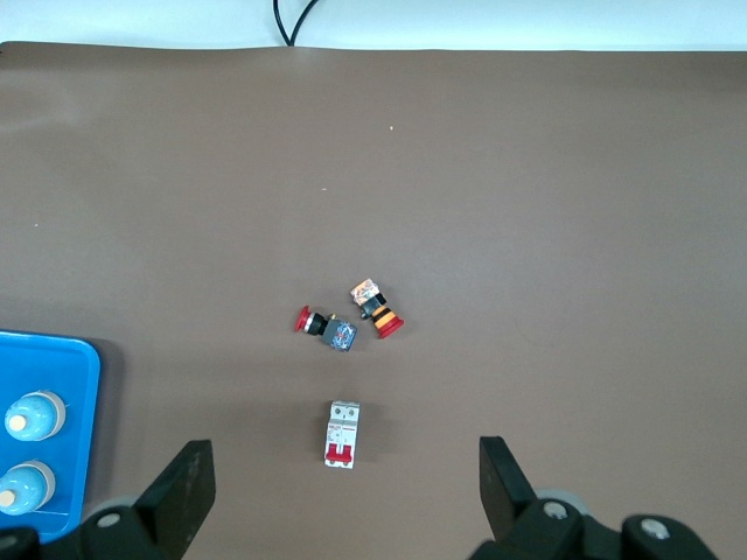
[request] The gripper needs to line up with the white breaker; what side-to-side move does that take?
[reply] 2.6 cm left.
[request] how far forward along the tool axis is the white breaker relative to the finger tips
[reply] 39.2 cm.
